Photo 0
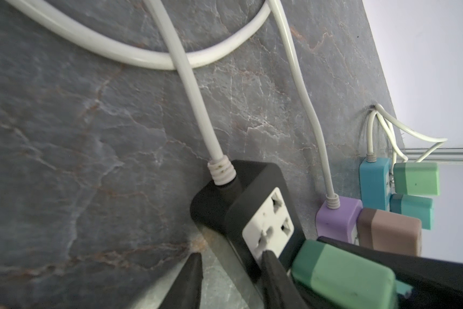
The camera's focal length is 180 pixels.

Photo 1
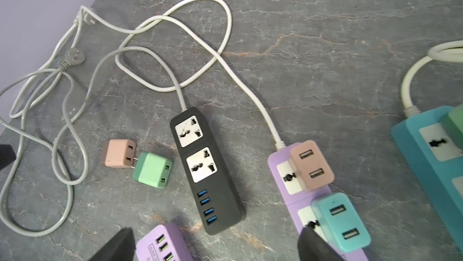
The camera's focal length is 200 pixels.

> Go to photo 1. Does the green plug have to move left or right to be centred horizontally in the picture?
right
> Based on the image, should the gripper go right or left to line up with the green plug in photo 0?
right
